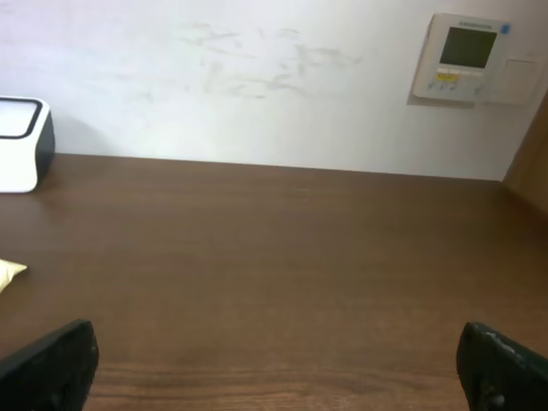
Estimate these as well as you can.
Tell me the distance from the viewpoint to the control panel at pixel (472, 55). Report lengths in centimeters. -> The control panel at pixel (472, 55) sits about 57.4 centimeters away.
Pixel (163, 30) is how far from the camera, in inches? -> Somewhere near 20.3 inches.
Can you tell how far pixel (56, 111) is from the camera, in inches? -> Its depth is about 21.8 inches.
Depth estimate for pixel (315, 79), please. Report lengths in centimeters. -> 57.4 centimeters.
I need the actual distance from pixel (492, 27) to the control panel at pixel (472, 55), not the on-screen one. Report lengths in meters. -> That's roughly 0.045 meters.
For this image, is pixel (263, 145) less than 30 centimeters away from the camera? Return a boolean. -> False
